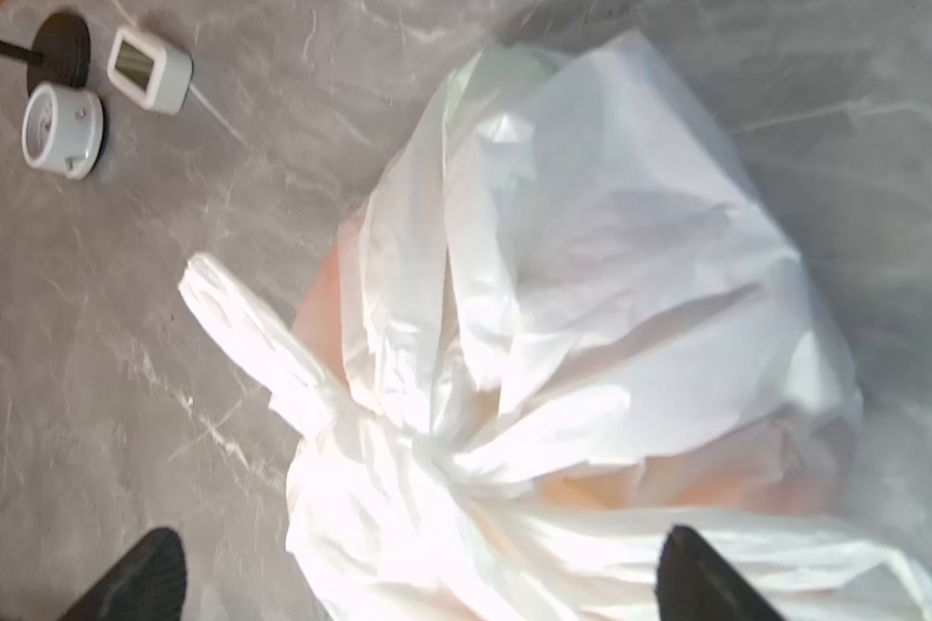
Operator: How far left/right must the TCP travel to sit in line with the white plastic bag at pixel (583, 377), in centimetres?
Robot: For the fingers to line up with the white plastic bag at pixel (583, 377), the hand should shift 5.8 centimetres to the right.
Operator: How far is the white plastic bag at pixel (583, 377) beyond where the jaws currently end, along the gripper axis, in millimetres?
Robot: The forward distance from the fingertips along the approach axis to the white plastic bag at pixel (583, 377) is 90 millimetres.
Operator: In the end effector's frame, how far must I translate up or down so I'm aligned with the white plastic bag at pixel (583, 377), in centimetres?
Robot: In the gripper's own frame, the vertical correction needed to align with the white plastic bag at pixel (583, 377) is 4.2 centimetres down.
